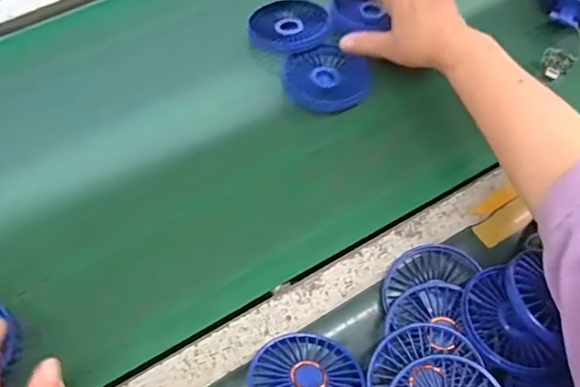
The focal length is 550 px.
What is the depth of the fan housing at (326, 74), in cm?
56.8
